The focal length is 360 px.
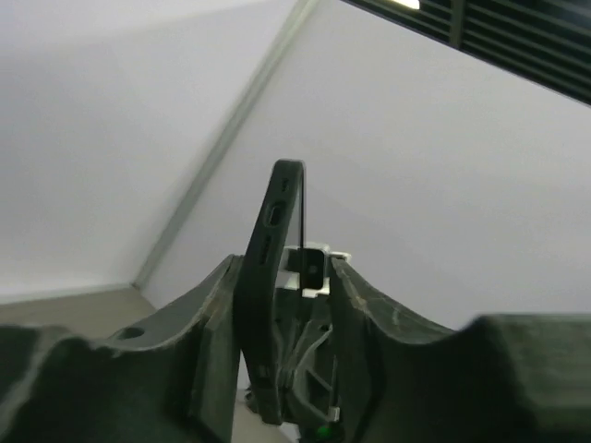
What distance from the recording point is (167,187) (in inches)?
36.27

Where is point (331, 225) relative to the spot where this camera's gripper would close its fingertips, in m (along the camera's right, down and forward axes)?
(0.085, -0.013, 0.706)

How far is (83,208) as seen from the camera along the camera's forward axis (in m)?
0.75

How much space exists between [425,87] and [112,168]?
701 mm

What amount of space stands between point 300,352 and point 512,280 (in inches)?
25.78

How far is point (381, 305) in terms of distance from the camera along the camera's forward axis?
0.10m

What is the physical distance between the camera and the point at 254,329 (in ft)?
0.39

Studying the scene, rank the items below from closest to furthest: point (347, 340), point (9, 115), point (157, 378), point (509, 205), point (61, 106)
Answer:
point (157, 378) → point (347, 340) → point (9, 115) → point (61, 106) → point (509, 205)

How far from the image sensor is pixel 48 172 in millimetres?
644

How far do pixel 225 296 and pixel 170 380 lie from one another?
0.05 m

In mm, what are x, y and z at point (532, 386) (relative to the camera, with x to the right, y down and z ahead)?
(21, 15, 32)

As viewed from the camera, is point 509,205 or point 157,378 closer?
point 157,378

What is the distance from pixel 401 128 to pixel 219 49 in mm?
444

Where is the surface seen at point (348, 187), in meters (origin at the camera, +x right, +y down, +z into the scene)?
(0.122, -0.083, 0.849)

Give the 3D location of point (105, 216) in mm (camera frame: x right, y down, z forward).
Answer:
(-429, -16, 809)

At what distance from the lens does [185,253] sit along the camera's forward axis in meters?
0.99

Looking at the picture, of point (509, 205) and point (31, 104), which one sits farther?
point (509, 205)

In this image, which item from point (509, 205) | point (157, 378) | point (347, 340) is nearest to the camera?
point (157, 378)

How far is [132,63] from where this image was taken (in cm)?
65.8

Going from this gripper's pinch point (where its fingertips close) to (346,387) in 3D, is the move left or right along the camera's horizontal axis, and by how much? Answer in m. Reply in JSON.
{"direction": "right", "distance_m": 0.019}

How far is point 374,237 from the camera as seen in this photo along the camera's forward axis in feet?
2.69

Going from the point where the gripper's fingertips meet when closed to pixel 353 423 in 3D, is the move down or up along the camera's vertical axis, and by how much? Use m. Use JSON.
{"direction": "down", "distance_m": 0.037}

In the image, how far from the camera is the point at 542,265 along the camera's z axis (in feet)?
2.31

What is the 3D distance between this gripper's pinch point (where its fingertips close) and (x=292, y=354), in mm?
89

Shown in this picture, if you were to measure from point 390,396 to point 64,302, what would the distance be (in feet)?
2.91

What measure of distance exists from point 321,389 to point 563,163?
71.6cm

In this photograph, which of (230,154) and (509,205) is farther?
(230,154)
